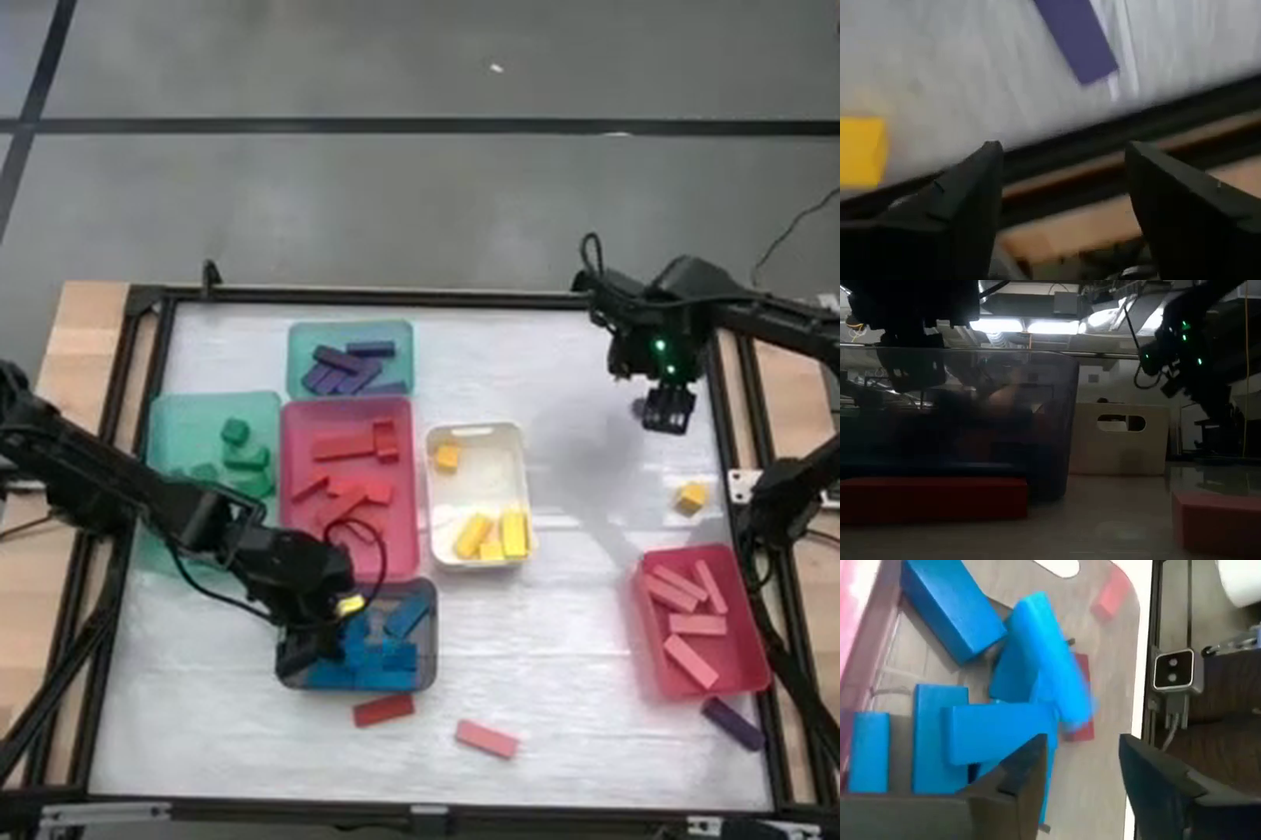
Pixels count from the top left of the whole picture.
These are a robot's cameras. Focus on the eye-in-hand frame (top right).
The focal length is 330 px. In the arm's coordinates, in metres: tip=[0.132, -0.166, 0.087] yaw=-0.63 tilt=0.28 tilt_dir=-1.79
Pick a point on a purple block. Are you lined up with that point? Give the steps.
Purple block: at (1068, 15)
Where the gripper would land: (1026, 38)
Error right in the image: about 0.020 m
Error up in the image: about 0.018 m
Image right, in the arm's axes = (cos(yaw), sin(yaw)) = (cos(-0.63), sin(-0.63)) = (0.808, -0.589)
Image up, in the arm's axes = (-sin(yaw), cos(yaw)) = (0.589, 0.808)
Move = error right * image right + error up * image up = 0.020 * (0.808, -0.589) + 0.018 * (0.589, 0.808) = (0.027, 0.003) m
Goal = tip + move = (0.132, -0.166) + (0.027, 0.003) = (0.159, -0.163) m
Distance to move = sqrt(0.027^2 + 0.003^2) = 0.027 m
Lined up (within 0.02 m)? 0.027 >= 0.02, so no
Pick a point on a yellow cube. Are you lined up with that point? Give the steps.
Yellow cube: at (853, 153)
Where the gripper would land: (1026, 38)
Error right in the image: about -0.102 m
Error up in the image: about -0.050 m
Image right, in the arm's axes = (cos(yaw), sin(yaw)) = (cos(-0.63), sin(-0.63)) = (0.808, -0.589)
Image up, in the arm's axes = (-sin(yaw), cos(yaw)) = (0.589, 0.808)
Move = error right * image right + error up * image up = -0.102 * (0.808, -0.589) + (-0.050) * (0.589, 0.808) = (-0.112, 0.020) m
Goal = tip + move = (0.132, -0.166) + (-0.112, 0.020) = (0.020, -0.146) m
Distance to move = sqrt((-0.112)^2 + 0.020^2) = 0.114 m
Lined up (within 0.02 m)? 0.114 >= 0.02, so no
